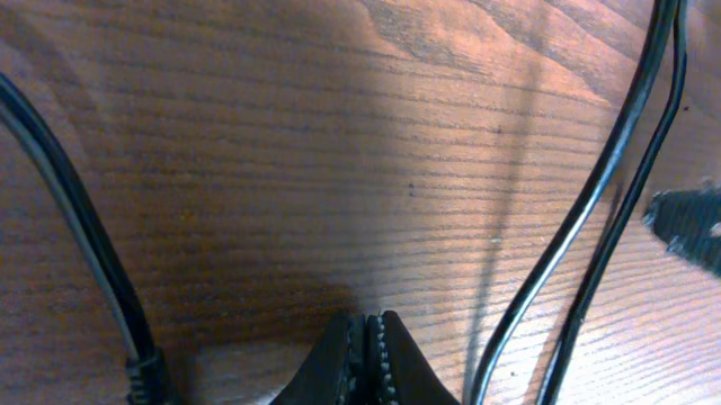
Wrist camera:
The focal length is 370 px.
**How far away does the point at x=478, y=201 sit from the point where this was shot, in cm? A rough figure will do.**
The camera is 12 cm from the point at x=478, y=201.

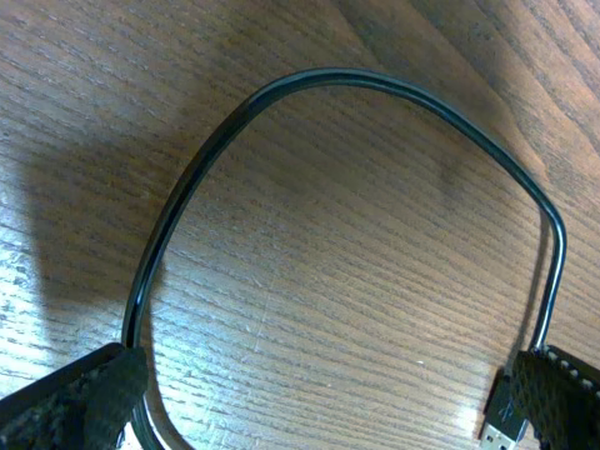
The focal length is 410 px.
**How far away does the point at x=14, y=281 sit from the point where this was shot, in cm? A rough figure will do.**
The camera is 11 cm from the point at x=14, y=281.

